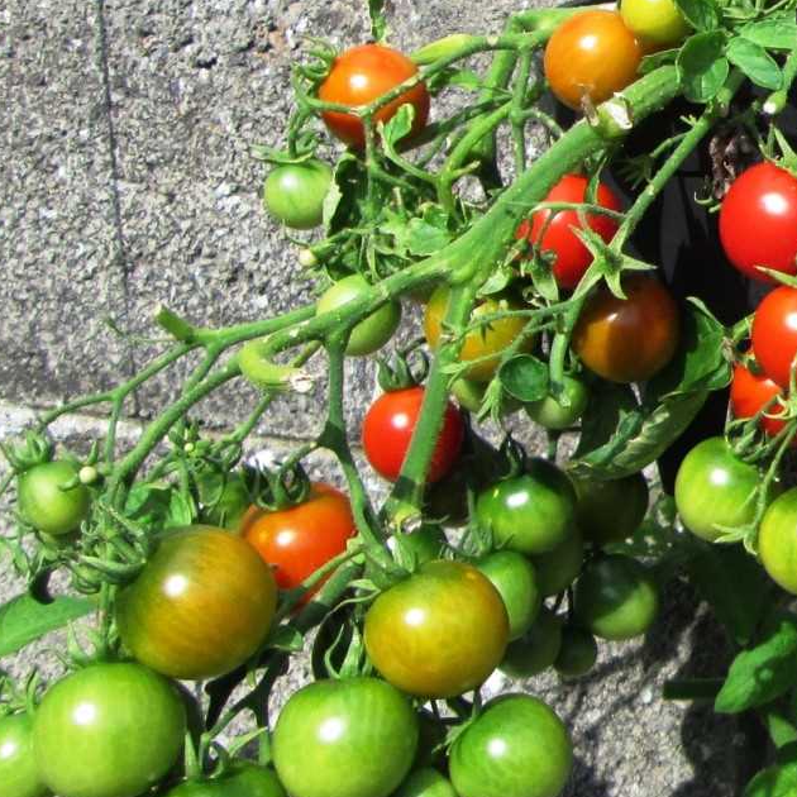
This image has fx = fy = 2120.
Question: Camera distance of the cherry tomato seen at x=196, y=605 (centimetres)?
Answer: 46.5 cm.

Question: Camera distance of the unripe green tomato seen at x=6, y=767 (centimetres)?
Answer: 51.6 cm.

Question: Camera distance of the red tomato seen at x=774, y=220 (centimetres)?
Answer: 48.8 cm.

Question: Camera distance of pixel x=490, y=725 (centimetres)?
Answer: 50.3 cm.

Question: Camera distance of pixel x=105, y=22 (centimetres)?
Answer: 77.4 cm.

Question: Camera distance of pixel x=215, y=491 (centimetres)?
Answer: 53.3 cm.

